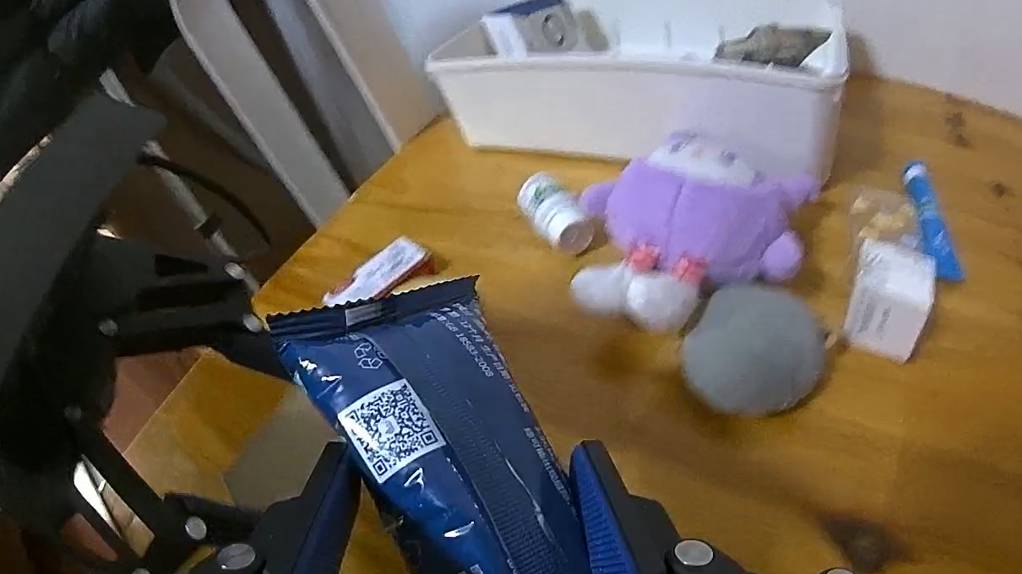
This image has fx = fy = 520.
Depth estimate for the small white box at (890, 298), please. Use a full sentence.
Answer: From the lens, the small white box at (890, 298) is about 0.179 meters away.
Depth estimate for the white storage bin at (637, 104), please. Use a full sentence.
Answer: From the lens, the white storage bin at (637, 104) is about 0.320 meters away.
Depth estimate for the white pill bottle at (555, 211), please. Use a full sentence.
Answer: From the lens, the white pill bottle at (555, 211) is about 0.299 meters away.
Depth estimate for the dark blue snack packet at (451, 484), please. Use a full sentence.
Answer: From the lens, the dark blue snack packet at (451, 484) is about 0.100 meters away.
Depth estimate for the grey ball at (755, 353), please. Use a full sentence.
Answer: From the lens, the grey ball at (755, 353) is about 0.197 meters away.
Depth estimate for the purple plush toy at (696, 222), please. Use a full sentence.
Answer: From the lens, the purple plush toy at (696, 222) is about 0.219 meters away.
